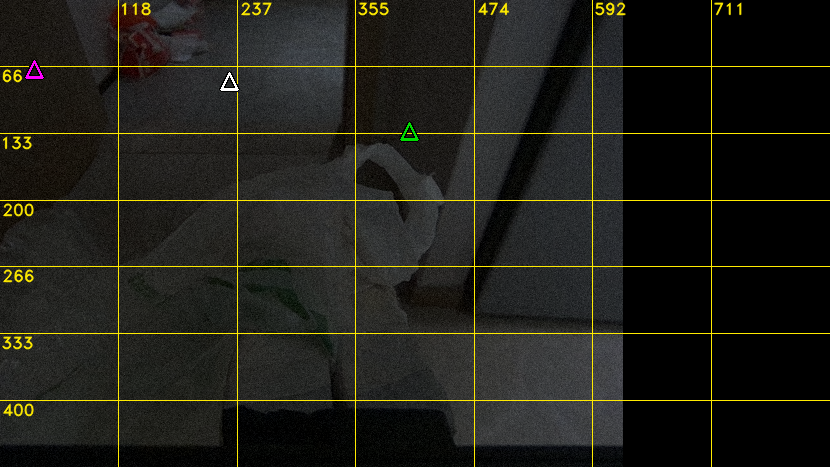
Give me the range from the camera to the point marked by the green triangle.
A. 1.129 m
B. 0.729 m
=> A
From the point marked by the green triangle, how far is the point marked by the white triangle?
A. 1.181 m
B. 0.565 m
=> A
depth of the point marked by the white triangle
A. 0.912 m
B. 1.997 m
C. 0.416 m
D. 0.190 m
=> B
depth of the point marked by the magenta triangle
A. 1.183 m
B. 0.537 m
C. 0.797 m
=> A
